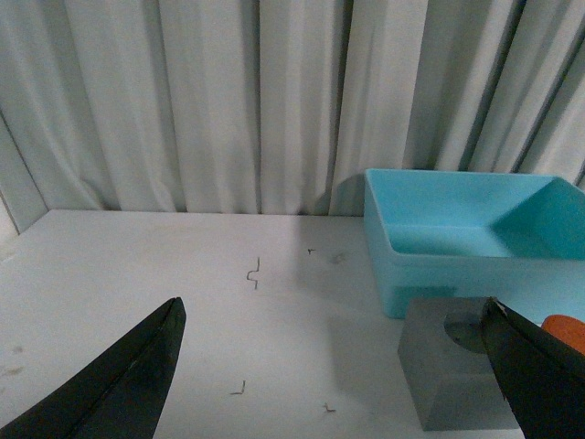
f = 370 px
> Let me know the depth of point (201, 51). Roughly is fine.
Its depth is about 19 inches.
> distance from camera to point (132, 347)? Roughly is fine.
3 inches or so.
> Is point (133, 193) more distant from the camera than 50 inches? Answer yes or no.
no
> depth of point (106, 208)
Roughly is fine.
About 26 inches from the camera.
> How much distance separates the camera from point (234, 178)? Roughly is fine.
That's 24 inches.
